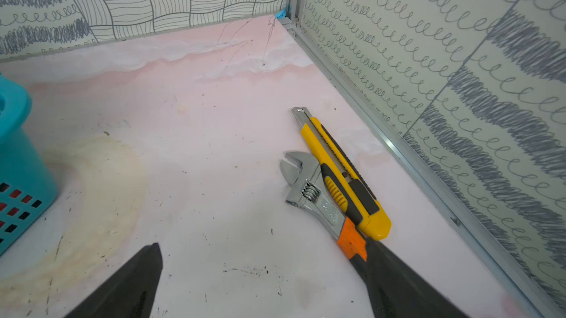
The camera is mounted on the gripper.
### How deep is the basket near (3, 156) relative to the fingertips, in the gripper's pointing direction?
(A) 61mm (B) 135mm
A

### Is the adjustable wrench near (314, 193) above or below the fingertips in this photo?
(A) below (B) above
B

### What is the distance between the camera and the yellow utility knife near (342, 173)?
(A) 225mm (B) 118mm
A

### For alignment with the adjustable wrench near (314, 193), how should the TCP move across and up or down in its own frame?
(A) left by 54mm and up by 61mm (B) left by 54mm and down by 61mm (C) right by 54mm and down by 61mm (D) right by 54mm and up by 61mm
C

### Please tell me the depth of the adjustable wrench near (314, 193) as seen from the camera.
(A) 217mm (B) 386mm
A

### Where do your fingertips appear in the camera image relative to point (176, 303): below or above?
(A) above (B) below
A

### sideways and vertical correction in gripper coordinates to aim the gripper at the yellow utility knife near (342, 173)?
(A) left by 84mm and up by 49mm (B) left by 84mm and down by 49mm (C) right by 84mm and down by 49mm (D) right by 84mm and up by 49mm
C

